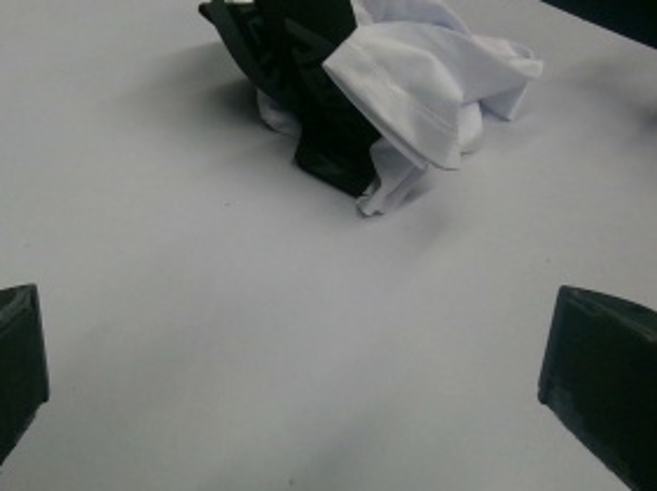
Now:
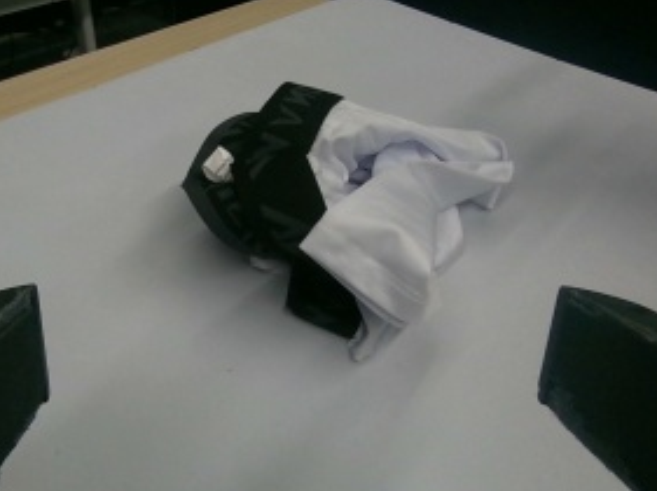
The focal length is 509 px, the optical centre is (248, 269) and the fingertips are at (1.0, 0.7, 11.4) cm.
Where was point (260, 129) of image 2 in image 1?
out of view
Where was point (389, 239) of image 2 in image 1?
[421, 65]
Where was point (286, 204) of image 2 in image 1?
[313, 19]
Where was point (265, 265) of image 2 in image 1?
[276, 117]
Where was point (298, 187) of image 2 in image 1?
out of view
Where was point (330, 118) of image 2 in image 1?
out of view
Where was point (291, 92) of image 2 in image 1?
out of view
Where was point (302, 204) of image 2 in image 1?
[331, 19]
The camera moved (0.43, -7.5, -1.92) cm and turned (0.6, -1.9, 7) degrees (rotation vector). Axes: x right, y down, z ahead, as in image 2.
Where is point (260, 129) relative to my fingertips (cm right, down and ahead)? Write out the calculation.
Match in image 1: out of view, so can't triangulate
Depth ~ 28.1 cm
Right of the camera = (x - centre x) * depth / focal length = (260 - 248) * 28.1 / 509 = 0.7 cm
Down from the camera = (y - centre y) * depth / focal length = (129 - 269) * 28.1 / 509 = -7.7 cm
Offset = (right, down, depth) - fingertips = (0.7, -7.7, 28.1) - (1.0, 0.7, 11.4) = (-0.3, -8.4, 16.7) cm
If I closed now, would that point be between the fingertips? no
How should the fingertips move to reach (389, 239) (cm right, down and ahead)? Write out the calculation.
Match in image 1: (421, 65)
Lens distortion: small
With the camera's turn undone = (421, 65) rotated by (-0.6, 1.9, -7) degrees = (413, 48)
Disparity in y = 48 - 239 = -191 px
Pixels from centre = 48 - 269 = -221 px
Depth = (focal length * move down - pixels from centre * move ahead) / disparity = (509 * (-7.5) - (-221) * (-1.92)) / (-191) = (-3817.5 - 424.32) / (-191) = -4241.82 / (-191) = 22.2 cm
Right of the camera = (x - centre x) * depth / focal length = (389 - 248) * 22.2 / 509 = 6.1 cm
Down from the camera = (y - centre y) * depth / focal length = (239 - 269) * 22.2 / 509 = -1.3 cm
Offset = (right, down, depth) - fingertips = (6.1, -1.3, 22.2) - (1.0, 0.7, 11.4) = (5.1, -2.0, 10.8) cm
If I closed now, would that point be between the fingertips? no
